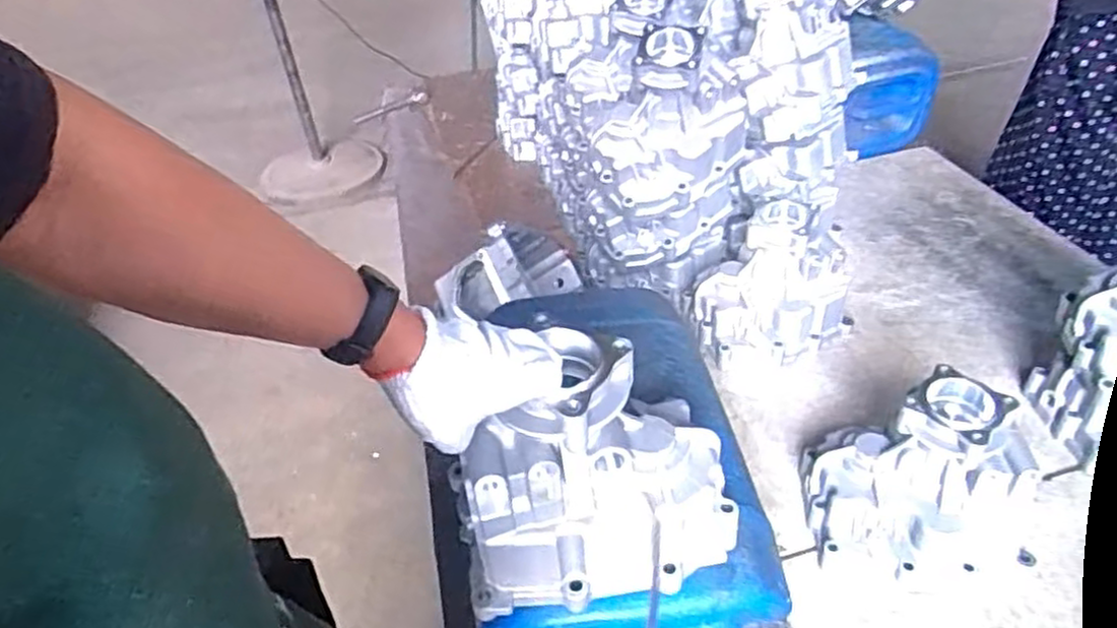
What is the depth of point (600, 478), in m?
0.524
